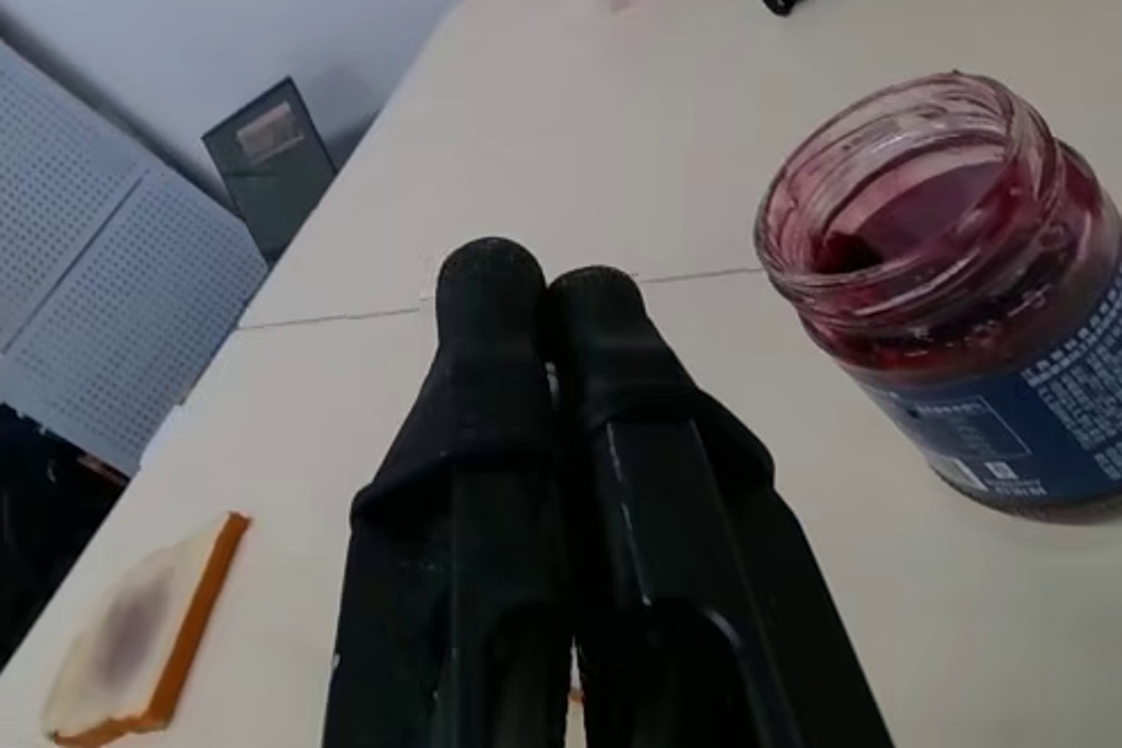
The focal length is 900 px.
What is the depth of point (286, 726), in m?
0.33
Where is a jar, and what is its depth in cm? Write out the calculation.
Location: (945, 245)
Opposite edges: (881, 406), (1107, 196)
Size in pixels = sqrt((1107 - 881)**2 + (406 - 196)**2) = 309 px
Real size ~ 5.4 cm
Distance from the camera = focal length * real size / size in pixels = 900 * 5.4 / 309 = 15.7 cm
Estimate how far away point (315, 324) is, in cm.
60.0
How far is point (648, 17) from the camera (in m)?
0.51
